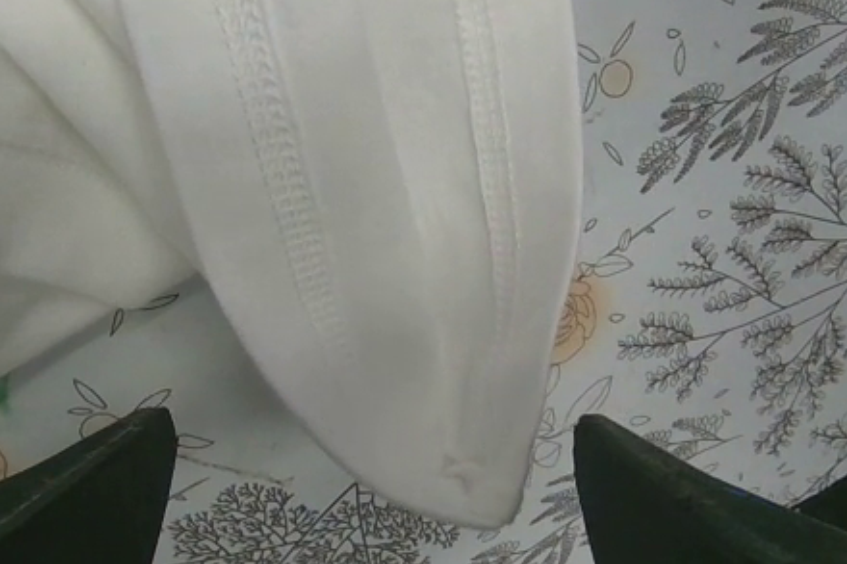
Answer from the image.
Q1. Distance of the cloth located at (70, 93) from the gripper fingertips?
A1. 8.1 cm

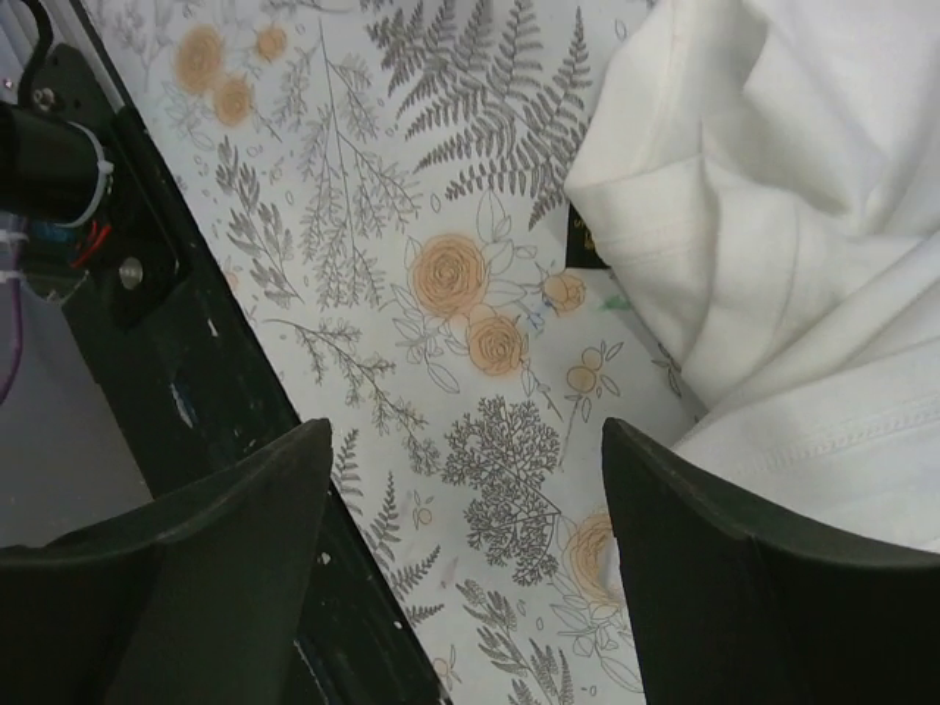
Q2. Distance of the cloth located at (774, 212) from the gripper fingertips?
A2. 12.1 cm

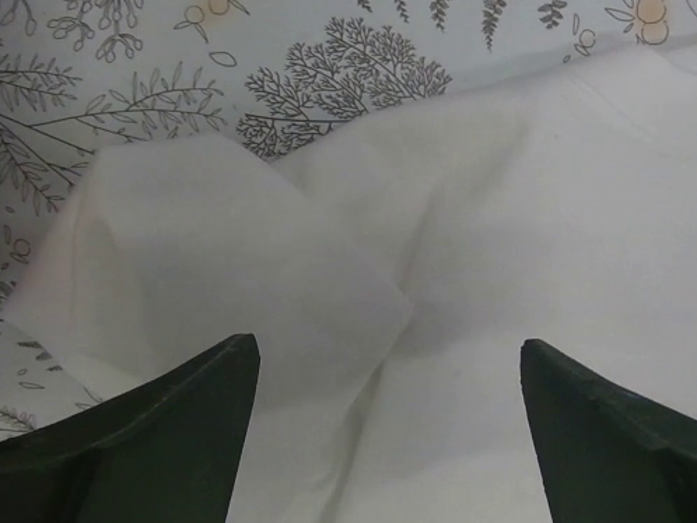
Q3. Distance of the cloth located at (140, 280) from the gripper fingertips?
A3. 8.7 cm

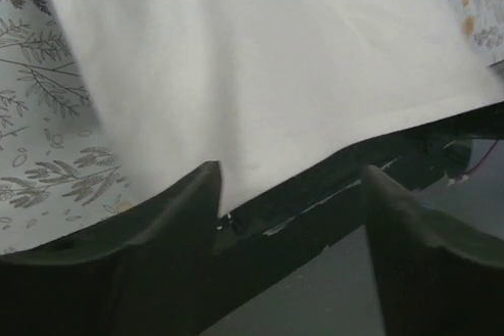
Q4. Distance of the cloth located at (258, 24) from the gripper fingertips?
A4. 21.0 cm

